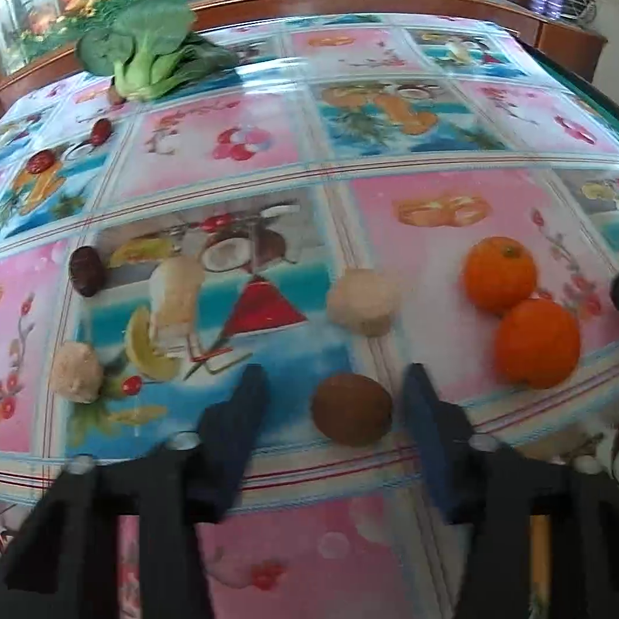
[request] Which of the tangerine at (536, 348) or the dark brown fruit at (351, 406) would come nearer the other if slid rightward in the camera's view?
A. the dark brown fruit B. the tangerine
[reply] A.
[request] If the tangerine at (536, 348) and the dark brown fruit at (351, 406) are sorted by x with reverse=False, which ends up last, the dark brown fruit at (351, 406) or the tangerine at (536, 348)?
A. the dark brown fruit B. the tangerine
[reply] B.
